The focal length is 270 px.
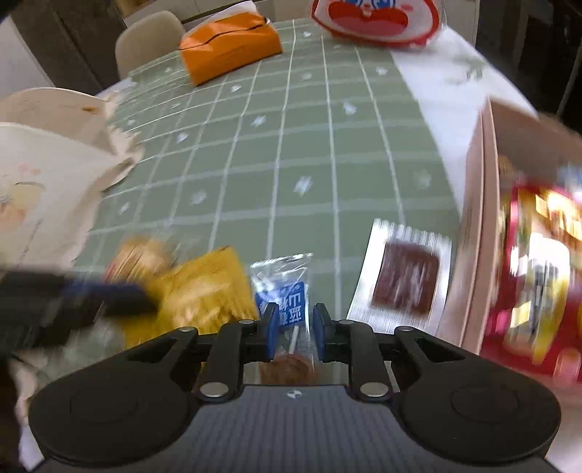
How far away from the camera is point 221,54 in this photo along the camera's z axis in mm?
326

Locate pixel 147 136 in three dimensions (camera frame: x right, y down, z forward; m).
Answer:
(-0.208, -0.156, 0.322)

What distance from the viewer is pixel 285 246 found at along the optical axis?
0.198 m

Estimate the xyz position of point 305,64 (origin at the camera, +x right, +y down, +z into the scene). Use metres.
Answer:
(0.016, -0.261, 0.326)

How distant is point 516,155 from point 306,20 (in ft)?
1.546

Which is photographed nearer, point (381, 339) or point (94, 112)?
point (381, 339)

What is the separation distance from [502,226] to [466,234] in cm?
2.7

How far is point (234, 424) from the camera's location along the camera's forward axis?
4.4cm

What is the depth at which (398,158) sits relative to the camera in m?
0.215

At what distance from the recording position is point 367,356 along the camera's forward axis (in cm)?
7.2

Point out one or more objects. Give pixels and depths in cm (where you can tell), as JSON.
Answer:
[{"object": "pink box", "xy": [476, 203], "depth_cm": 13.7}, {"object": "clear-and-blue lollipop wrapper", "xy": [287, 291]}, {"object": "chair", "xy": [145, 40], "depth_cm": 82.3}, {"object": "clear wrapper", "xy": [405, 278]}]

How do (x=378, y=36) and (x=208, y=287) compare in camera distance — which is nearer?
(x=208, y=287)

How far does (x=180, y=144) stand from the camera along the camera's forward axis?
28.9cm

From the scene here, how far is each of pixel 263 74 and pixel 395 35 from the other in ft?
0.684

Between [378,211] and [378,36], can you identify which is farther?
[378,36]

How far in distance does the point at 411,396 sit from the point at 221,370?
4.7 cm

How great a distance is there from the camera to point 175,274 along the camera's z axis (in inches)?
6.85

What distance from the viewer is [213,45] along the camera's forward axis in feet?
1.028
